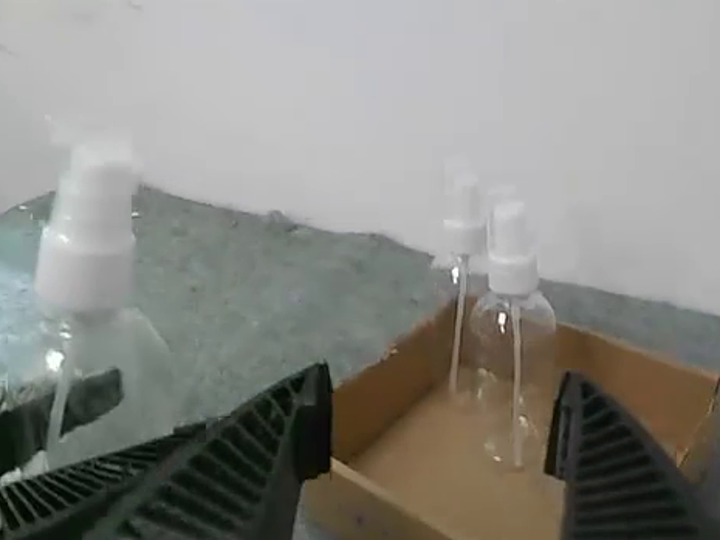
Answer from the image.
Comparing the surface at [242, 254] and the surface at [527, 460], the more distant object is the surface at [242, 254].
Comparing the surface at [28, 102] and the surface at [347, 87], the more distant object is the surface at [28, 102].
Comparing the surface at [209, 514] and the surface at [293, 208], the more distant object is the surface at [293, 208].
